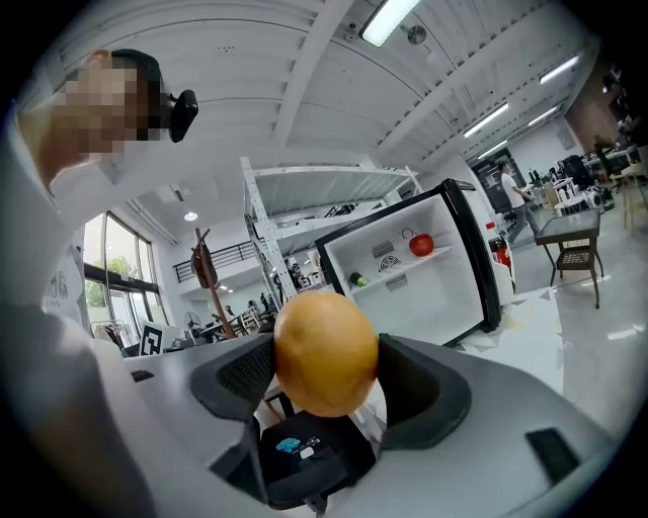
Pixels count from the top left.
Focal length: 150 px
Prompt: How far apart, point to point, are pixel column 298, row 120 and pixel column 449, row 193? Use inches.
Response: 76.5 inches

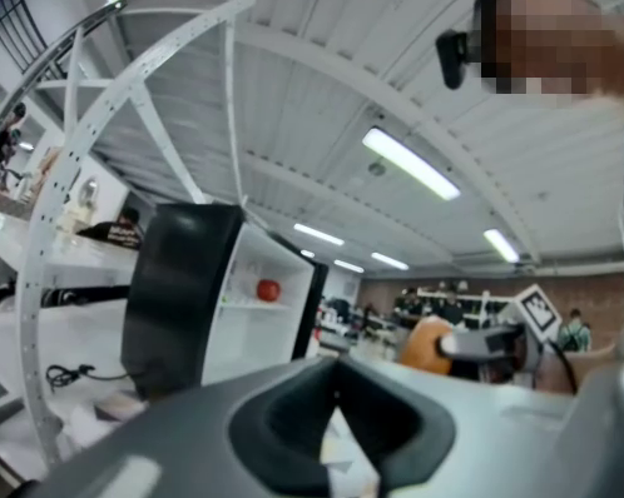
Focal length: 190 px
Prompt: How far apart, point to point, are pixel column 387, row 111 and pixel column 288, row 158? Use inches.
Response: 62.5 inches

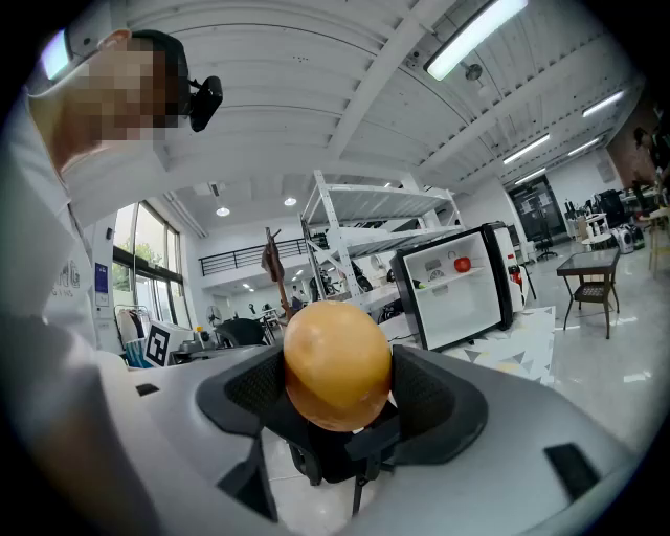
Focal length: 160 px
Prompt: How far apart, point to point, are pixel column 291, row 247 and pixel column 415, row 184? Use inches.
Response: 200.1 inches

